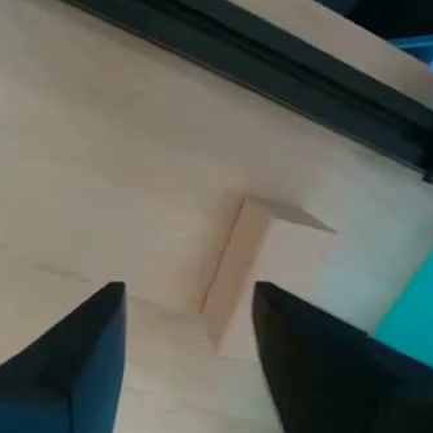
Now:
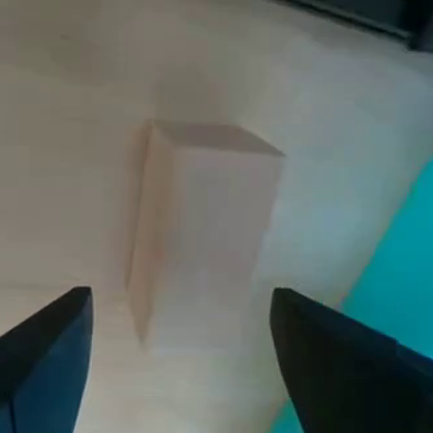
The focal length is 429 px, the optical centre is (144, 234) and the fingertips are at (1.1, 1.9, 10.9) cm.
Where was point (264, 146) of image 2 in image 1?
[321, 225]
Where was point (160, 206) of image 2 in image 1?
[248, 254]
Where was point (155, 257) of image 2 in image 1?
[235, 292]
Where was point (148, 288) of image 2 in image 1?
[225, 315]
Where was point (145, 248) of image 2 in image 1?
[228, 283]
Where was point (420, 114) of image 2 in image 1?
[427, 222]
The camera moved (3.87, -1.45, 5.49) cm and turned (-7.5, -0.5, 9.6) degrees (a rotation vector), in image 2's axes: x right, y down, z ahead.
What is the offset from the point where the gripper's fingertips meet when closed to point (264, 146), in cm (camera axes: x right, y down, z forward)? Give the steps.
In image 1: (321, 225)
Lens distortion: small
With the camera's turn undone = (321, 225) rotated by (7.5, 0.5, -9.6) degrees = (319, 138)
Parallax in x = 319 − 264 = 55 px
Pixels from centre = 319 − 144 = 175 px
Depth = (focal length × move right − pixels from centre × move ahead) ÷ parallax = (429 × 3.87 − 175 × 5.49) ÷ 55 = (1660.23 − 960.75) ÷ 55 = 699.48 ÷ 55 = 12.7 cm
Right of the camera = (x − centre x) × depth ÷ focal length = (264 − 144) × 12.7 ÷ 429 = 3.6 cm
Down from the camera = (y − centre y) × depth ÷ focal length = (146 − 234) × 12.7 ÷ 429 = -2.6 cm
Offset = (right, down, depth) − fingertips = (3.6, -2.6, 12.7) − (1.1, 1.9, 10.9) = (2.5, -4.5, 1.8) cm
Would the fingertips close on that exact spot? no
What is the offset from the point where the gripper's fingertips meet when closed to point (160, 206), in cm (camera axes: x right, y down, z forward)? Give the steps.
In image 1: (248, 254)
Lens distortion: small
With the camera's turn undone = (248, 254) rotated by (7.5, 0.5, -9.6) degrees = (250, 180)
Parallax in x = 250 − 160 = 90 px
Pixels from centre = 250 − 144 = 106 px
Depth = (focal length × move right − pixels from centre × move ahead) ÷ parallax = (429 × 3.87 − 106 × 5.49) ÷ 90 = (1660.23 − 581.94) ÷ 90 = 1078.29 ÷ 90 = 12.0 cm
Right of the camera = (x − centre x) × depth ÷ focal length = (160 − 144) × 12.0 ÷ 429 = 0.4 cm
Down from the camera = (y − centre y) × depth ÷ focal length = (206 − 234) × 12.0 ÷ 429 = -0.8 cm
Offset = (right, down, depth) − fingertips = (0.4, -0.8, 12.0) − (1.1, 1.9, 10.9) = (-0.7, -2.7, 1.1) cm
Would the fingertips close on that exact spot? no
